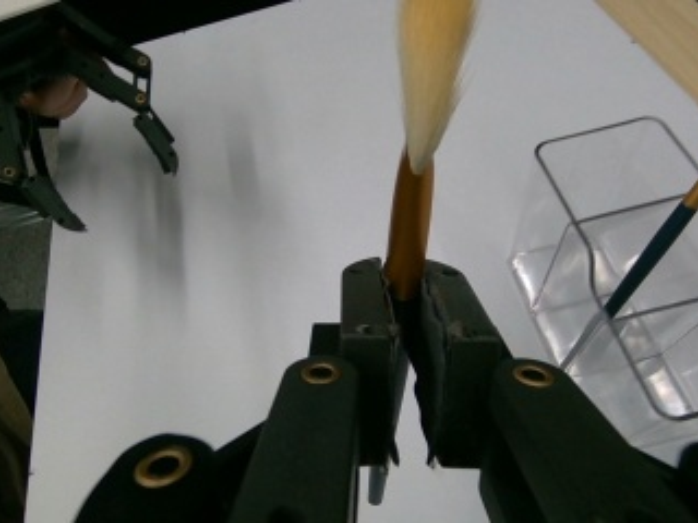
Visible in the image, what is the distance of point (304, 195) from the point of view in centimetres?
36.2

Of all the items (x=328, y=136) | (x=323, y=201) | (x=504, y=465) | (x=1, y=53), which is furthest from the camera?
(x=328, y=136)

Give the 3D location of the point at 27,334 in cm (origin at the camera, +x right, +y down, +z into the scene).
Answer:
(-30.4, 6.9, 44.6)

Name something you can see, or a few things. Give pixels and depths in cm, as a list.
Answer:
- orange-brown ferrule (408, 223): 9.1 cm

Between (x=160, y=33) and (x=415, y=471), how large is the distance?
509 mm

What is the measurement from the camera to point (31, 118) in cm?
29.0

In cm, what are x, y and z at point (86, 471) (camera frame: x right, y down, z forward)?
(-15.5, 12.4, 27.8)

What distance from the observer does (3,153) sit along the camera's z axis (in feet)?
0.847

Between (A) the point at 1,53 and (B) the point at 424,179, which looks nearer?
(B) the point at 424,179

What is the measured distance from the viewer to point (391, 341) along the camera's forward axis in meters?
0.076

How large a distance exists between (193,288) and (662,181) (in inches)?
11.28

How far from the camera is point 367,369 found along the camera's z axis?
7.7 cm

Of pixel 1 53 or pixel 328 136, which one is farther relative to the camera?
pixel 328 136

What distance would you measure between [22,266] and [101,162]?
94.2cm

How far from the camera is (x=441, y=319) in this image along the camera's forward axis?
0.082m

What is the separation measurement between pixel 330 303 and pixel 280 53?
0.272 meters

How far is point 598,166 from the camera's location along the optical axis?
0.774 feet

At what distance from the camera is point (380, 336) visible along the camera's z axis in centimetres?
7.6
